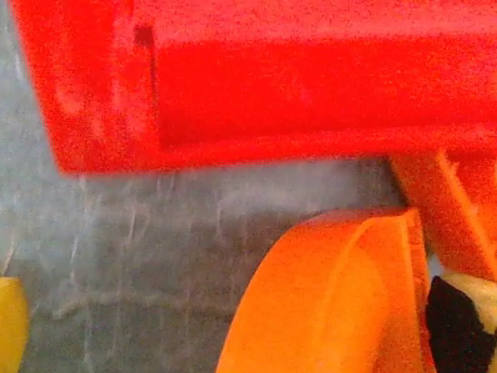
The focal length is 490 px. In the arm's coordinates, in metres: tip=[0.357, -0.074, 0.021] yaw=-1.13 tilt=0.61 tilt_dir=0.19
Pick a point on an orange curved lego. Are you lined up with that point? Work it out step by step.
Orange curved lego: at (332, 319)
Where the gripper would land if lowered vertically: (219, 302)
Offset right in the image ≈ 0.012 m
Offset up in the image ≈ 0.003 m
Image right, in the arm's axes = (cos(yaw), sin(yaw)) = (cos(-1.13), sin(-1.13)) = (0.427, -0.904)
Image up, in the arm's axes = (-sin(yaw), cos(yaw)) = (0.904, 0.427)
Move = offset right × image right + offset up × image up = 0.012 × (0.427, -0.904) + 0.003 × (0.904, 0.427) = (0.008, -0.010) m
Goal = tip + move = (0.357, -0.074) + (0.008, -0.010) = (0.365, -0.084) m
Length of the move = √(0.008² + (-0.010)²) = 0.013 m
Lined up (within 0.02 m)? 0.013 < 0.02, so yes
